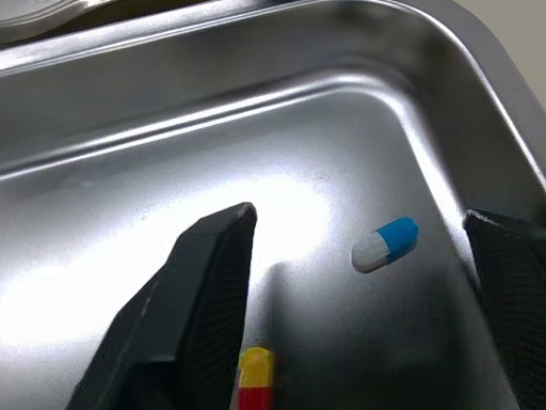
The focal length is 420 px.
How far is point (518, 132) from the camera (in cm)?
10.9
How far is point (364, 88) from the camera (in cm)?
14.1
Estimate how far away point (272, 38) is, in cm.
13.0
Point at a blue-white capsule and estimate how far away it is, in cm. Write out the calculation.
Location: (385, 242)
Edge pixels: (352, 261), (418, 228)
Apparent span = √((418 − 352)² + (261 − 228)²) = 74 px
Physical span ≈ 2.1 cm
Depth = focal length × physical span ÷ apparent span = 420 × 2.1 ÷ 74 = 11.9 cm
